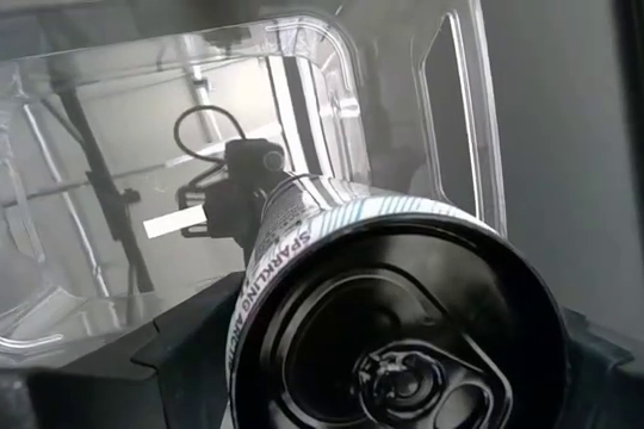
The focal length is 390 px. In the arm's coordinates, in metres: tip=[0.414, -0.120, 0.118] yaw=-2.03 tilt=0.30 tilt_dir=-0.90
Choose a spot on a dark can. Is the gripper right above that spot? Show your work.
Dark can: at (396, 331)
Spot straight below the gripper: (354, 283)
Offset right in the picture: about -0.003 m
Offset up in the picture: about 0.004 m
Picture right, in the arm's axes = (cos(yaw), sin(yaw)) = (cos(-2.03), sin(-2.03)) = (-0.443, -0.896)
Picture up, in the arm's axes = (-sin(yaw), cos(yaw)) = (0.896, -0.443)
Move = offset right * picture right + offset up * picture up = -0.003 * (-0.443, -0.896) + 0.004 * (0.896, -0.443) = (0.005, 0.001) m
Goal = tip + move = (0.414, -0.120) + (0.005, 0.001) = (0.419, -0.119) m
Distance to move = sqrt(0.005^2 + 0.001^2) = 0.005 m
Lined up (within 0.02 m)? 0.005 < 0.02, so yes
